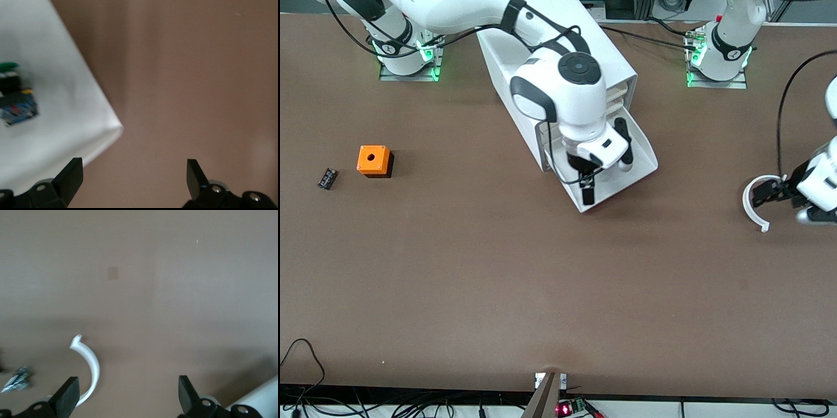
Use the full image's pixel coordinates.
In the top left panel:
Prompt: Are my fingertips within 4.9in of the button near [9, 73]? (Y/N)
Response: N

